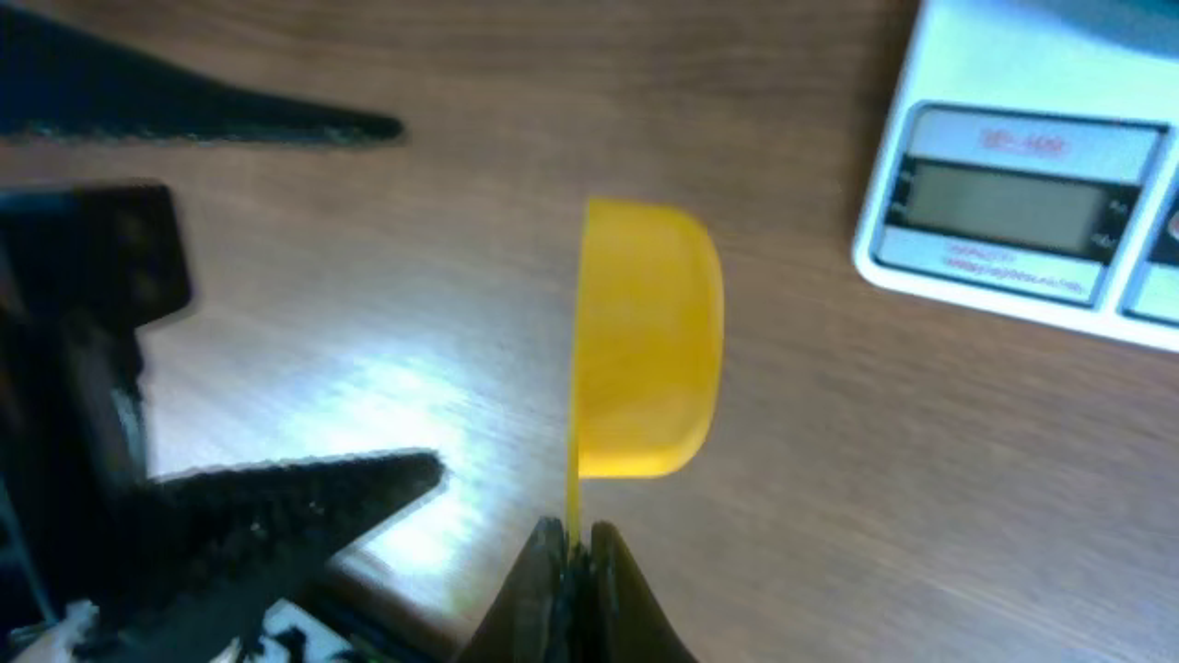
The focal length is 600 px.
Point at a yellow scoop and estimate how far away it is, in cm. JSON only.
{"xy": [649, 332], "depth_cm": 10.7}
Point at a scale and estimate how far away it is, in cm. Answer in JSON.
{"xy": [1021, 212], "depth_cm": 19.3}
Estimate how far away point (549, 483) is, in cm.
30.1
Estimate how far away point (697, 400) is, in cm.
10.9
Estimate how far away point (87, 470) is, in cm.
13.7
